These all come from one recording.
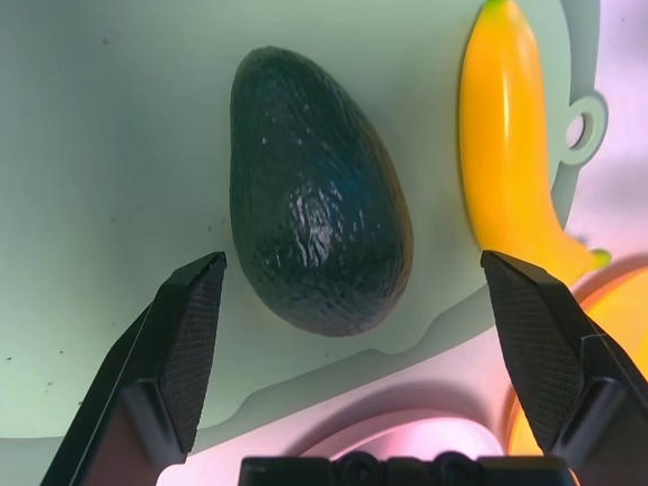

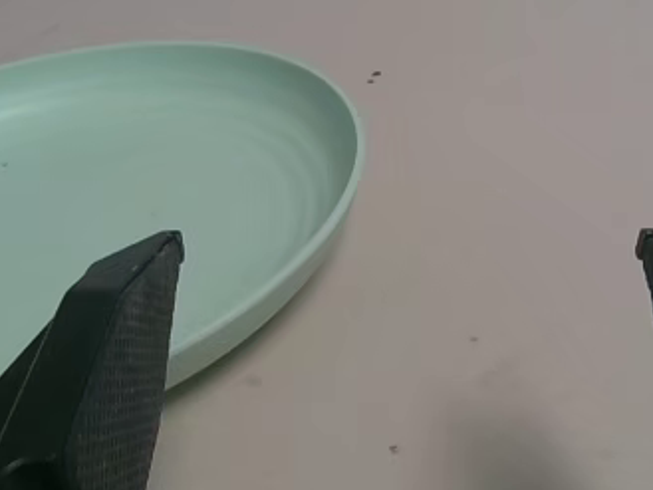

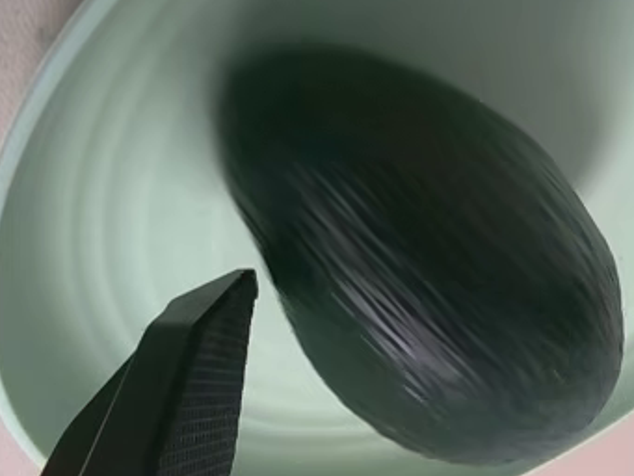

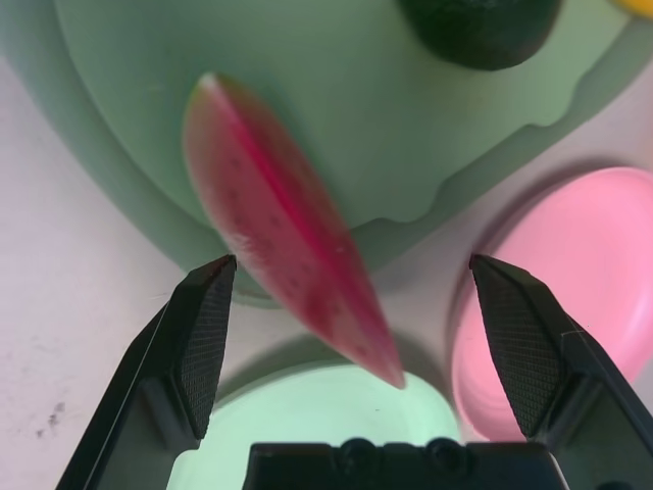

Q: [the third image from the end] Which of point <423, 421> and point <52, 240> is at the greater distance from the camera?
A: Point <52, 240>.
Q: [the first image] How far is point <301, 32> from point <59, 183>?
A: Roughly 9.3 centimetres.
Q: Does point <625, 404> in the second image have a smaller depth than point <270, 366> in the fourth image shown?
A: Yes.
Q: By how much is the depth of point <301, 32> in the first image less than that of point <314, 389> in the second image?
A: 4.4 centimetres.
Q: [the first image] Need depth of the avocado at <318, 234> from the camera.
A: Roughly 12.8 centimetres.
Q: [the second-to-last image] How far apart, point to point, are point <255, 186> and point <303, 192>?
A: Roughly 1.4 centimetres.
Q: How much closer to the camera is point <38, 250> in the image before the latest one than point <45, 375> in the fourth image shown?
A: 3.7 centimetres.
